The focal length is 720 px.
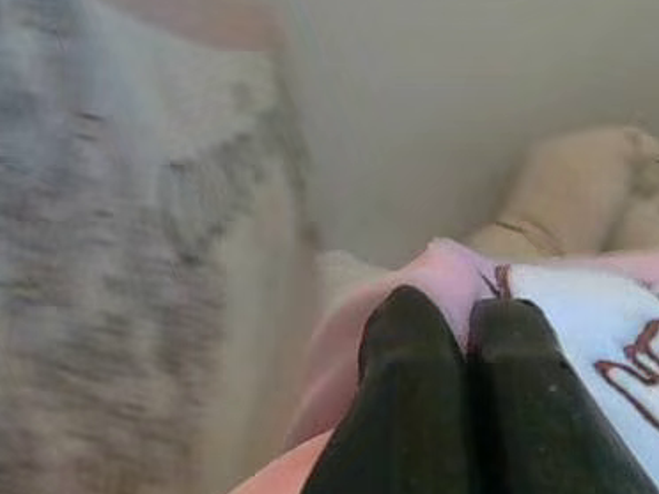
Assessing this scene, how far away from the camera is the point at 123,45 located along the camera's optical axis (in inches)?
15.56

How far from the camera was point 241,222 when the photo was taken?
0.639 m

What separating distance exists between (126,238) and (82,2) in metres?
0.108

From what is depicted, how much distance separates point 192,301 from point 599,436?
397 mm

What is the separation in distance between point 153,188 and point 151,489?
0.160 meters

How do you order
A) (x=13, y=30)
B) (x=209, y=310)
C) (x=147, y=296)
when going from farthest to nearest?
(x=209, y=310) > (x=147, y=296) > (x=13, y=30)

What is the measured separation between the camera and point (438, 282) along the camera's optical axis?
10.6 cm

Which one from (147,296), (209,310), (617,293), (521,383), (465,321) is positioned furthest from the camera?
(209,310)

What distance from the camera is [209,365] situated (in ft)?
1.543

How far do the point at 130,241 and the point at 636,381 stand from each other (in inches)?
11.01

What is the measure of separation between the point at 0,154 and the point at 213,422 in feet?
0.872

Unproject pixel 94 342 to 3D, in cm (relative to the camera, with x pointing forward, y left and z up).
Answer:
(28.5, 8.8, -3.6)

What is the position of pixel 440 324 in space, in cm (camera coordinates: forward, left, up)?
(8.8, -1.4, -1.0)

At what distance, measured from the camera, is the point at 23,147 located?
0.838ft

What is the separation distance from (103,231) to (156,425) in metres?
0.094

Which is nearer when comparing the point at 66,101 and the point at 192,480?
the point at 66,101

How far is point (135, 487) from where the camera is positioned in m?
0.302

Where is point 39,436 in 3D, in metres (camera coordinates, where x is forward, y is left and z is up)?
(0.230, 0.087, -0.058)

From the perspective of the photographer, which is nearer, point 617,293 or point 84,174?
point 617,293

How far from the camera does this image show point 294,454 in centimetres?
8.8

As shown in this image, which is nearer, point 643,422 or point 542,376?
point 542,376

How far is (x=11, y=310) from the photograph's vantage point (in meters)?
0.226

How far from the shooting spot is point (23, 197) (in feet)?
0.816
